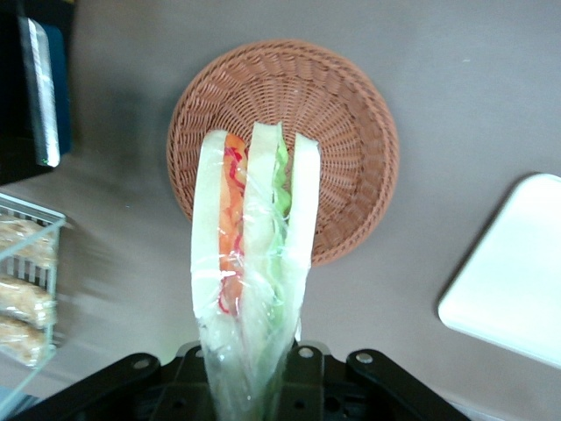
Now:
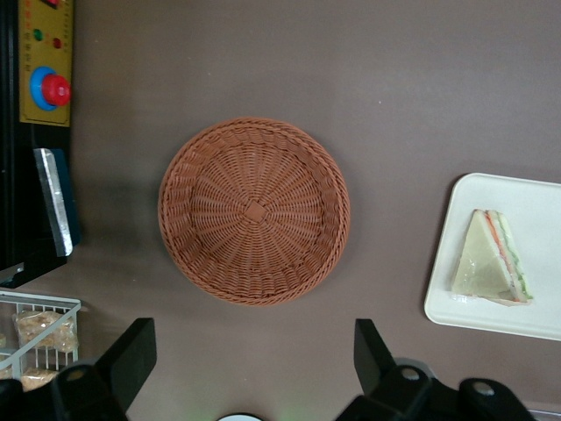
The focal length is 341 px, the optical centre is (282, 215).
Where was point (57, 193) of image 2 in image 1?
[46, 85]
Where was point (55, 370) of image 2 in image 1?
[30, 282]
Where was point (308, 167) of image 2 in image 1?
[358, 122]
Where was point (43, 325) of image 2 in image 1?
[20, 234]
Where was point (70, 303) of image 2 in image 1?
[53, 216]
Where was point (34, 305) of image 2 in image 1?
[13, 210]
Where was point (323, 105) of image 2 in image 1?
[396, 48]
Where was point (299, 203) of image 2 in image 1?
[334, 163]
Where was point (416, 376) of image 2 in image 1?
on the gripper
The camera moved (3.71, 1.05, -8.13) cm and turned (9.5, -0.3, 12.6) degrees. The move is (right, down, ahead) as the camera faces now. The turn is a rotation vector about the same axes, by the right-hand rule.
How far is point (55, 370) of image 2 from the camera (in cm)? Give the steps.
Same point in image 1: (30, 282)
Lens distortion: small
Corrected for the turn = (30, 282) rotated by (-9.5, 0.3, -12.6) degrees = (45, 400)
Disparity in y = 400 - 370 = 30 px
Pixels from centre = 400 - 215 = 185 px
Depth = (focal length * move down - pixels from centre * move ahead) / disparity = (341 * 1.05 - 185 * (-8.13)) / 30 = (358.05 - (-1504.05)) / 30 = 1862.1 / 30 = 62.1 cm
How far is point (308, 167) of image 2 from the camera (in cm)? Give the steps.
Same point in image 1: (358, 122)
Lens distortion: small
Corrected for the turn = (358, 122) rotated by (-9.5, 0.3, -12.6) degrees = (342, 166)
Disparity in x = 342 - 308 = 34 px
Pixels from centre = 342 - 282 = 60 px
Depth = (focal length * move right - pixels from centre * move ahead) / disparity = (341 * 3.71 - 60 * (-8.13)) / 34 = (1265.11 - (-487.8)) / 34 = 1752.91 / 34 = 51.6 cm
